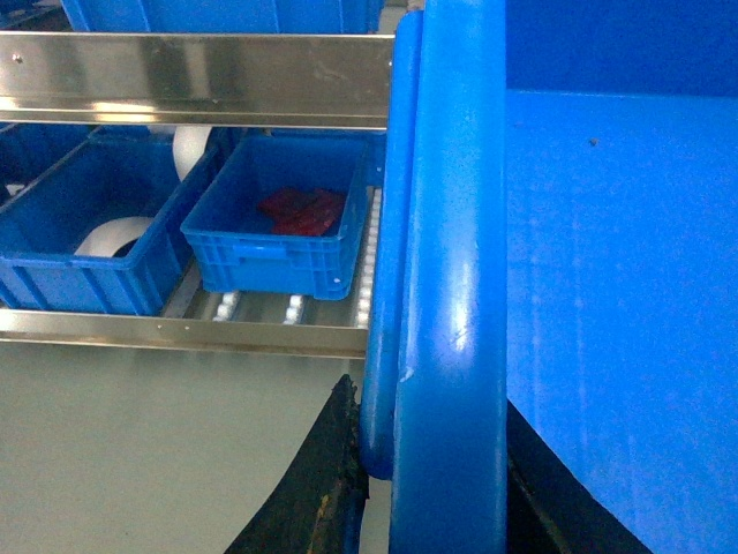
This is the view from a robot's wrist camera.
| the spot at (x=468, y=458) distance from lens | 2.6 inches |
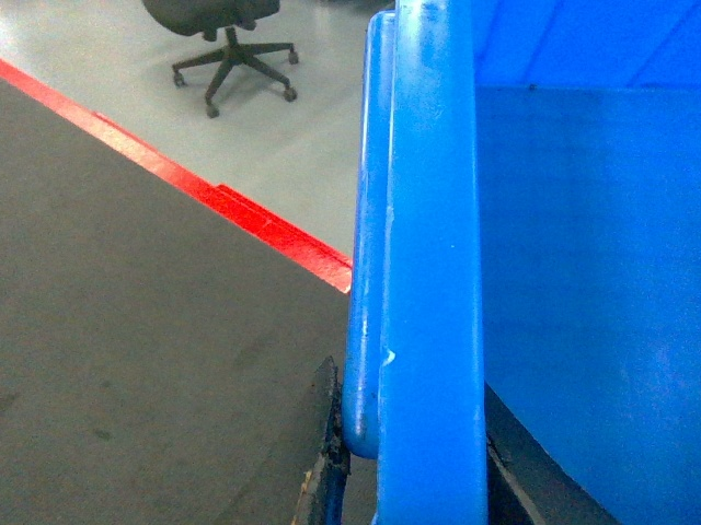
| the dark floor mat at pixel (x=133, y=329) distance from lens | 16.1 inches |
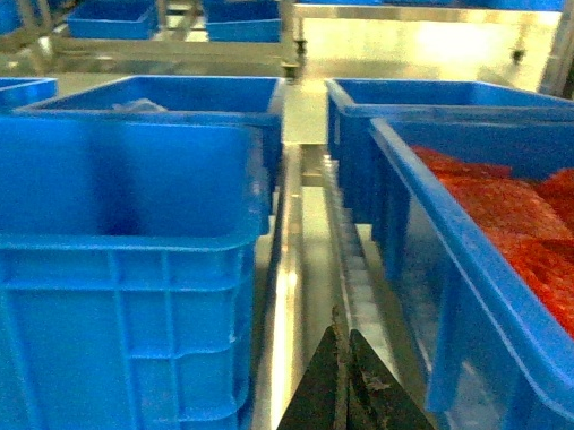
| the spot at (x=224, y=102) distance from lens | 39.3 inches |
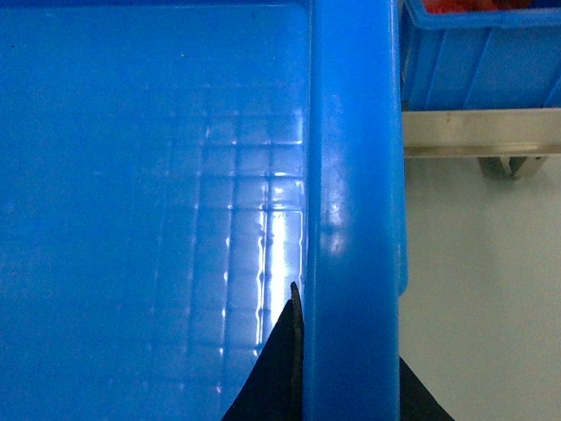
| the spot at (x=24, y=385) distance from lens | 8.5 inches |
